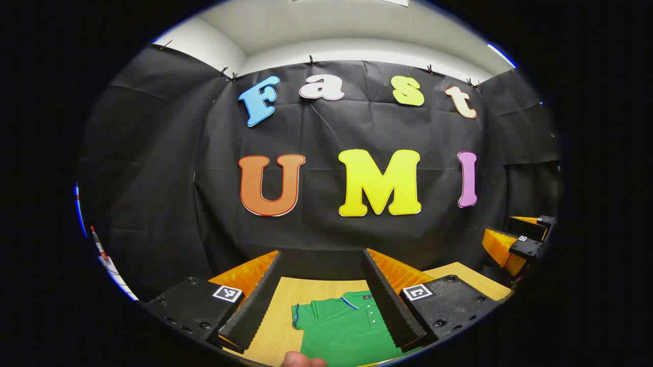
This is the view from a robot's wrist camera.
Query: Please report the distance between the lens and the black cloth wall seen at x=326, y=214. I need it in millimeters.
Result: 615
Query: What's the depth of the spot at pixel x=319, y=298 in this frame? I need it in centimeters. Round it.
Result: 46
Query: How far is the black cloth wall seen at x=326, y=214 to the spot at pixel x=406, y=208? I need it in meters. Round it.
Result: 0.32
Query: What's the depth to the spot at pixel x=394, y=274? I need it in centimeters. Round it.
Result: 9
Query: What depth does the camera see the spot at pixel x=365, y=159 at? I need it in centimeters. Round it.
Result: 62
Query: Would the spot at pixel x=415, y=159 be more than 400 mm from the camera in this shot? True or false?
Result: true
